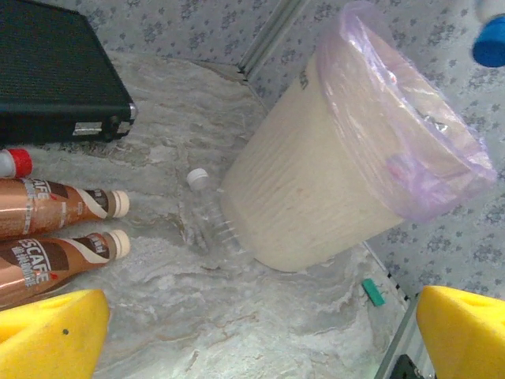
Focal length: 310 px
> To remove the orange-brown bottle at column 35, row 207 from the shot by discarding one half, right or left, which half goes?
1. right
2. left
2.
> To get the orange-brown bottle at column 35, row 207 closer to the gripper, should someone slide it right or left in the camera image?
1. left
2. right
2.
